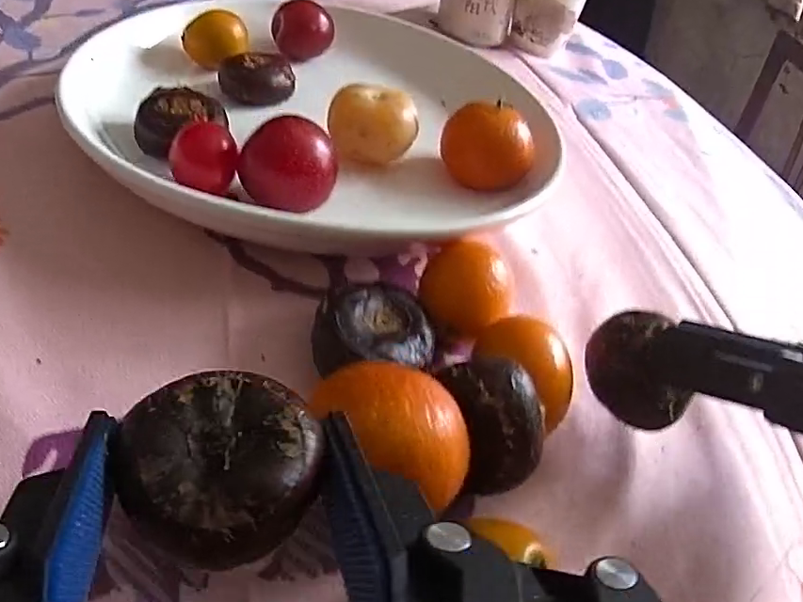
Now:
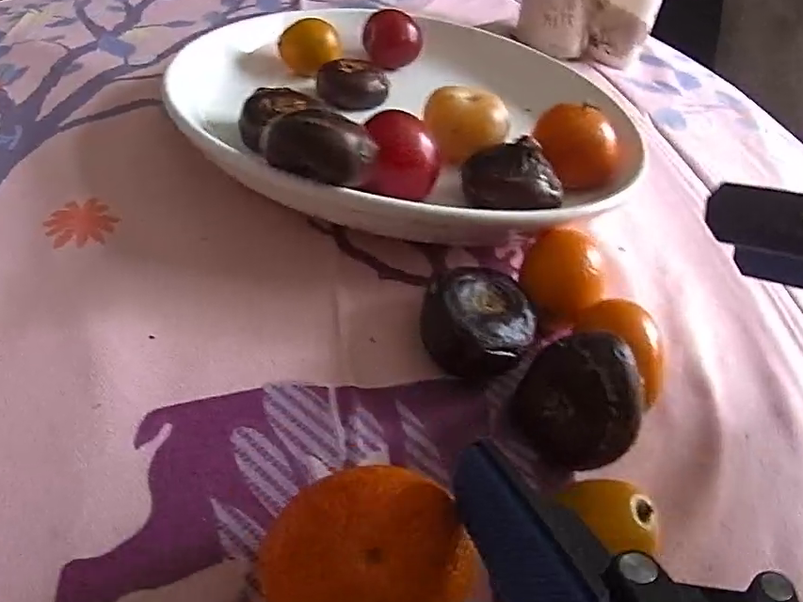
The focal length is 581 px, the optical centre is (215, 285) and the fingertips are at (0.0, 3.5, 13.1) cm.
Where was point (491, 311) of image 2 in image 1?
[386, 331]
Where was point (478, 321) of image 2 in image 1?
[371, 342]
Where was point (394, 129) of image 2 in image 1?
[288, 136]
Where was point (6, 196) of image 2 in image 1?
out of view
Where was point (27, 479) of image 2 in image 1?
out of view
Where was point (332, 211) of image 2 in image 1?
[223, 224]
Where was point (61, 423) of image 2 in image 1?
out of view
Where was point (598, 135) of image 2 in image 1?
[512, 135]
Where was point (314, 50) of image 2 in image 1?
[220, 42]
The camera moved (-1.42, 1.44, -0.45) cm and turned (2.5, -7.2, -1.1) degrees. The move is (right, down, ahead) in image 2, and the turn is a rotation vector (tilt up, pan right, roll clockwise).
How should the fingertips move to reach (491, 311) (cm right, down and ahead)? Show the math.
Match in image 1: (386, 331)
Lens distortion: large, but it has little effect on this depth
With the camera's turn undone = (386, 331) rotated by (-2.5, 7.2, 1.1) degrees = (469, 364)
Shift in y = 364 - 311 = 53 px
Pixels from centre = 364 - 285 = 79 px
Depth = (focal length * move down - pixels from centre * move ahead) / shift = (581 * 1.44 - 79 * (-0.45)) / 53 = (836.64 - (-35.55)) / 53 = 872.19 / 53 = 16.5 cm
Right of the camera: about 8.5 cm
Down from the camera: about 0.8 cm
Offset = (right, down, depth) - fingertips = (8.5, 0.8, 16.5) - (0.0, 3.5, 13.1) = (8.5, -2.7, 3.4) cm
Would closing now pinch that exact spot? no
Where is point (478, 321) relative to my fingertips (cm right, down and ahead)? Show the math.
Match in image 1: (371, 342)
Lens distortion: large, but it has little effect on this depth
With the camera's turn undone = (371, 342) rotated by (-2.5, 7.2, 1.1) degrees = (452, 375)
Shift in y = 375 - 321 = 54 px
Pixels from centre = 375 - 285 = 90 px
Depth = (focal length * move down - pixels from centre * move ahead) / shift = (581 * 1.44 - 90 * (-0.45)) / 54 = (836.64 - (-40.5)) / 54 = 877.14 / 54 = 16.2 cm
Right of the camera: about 8.0 cm
Down from the camera: about 1.1 cm
Offset = (right, down, depth) - fingertips = (8.0, 1.1, 16.2) - (0.0, 3.5, 13.1) = (8.0, -2.4, 3.1) cm
Would closing now pinch that exact spot? no
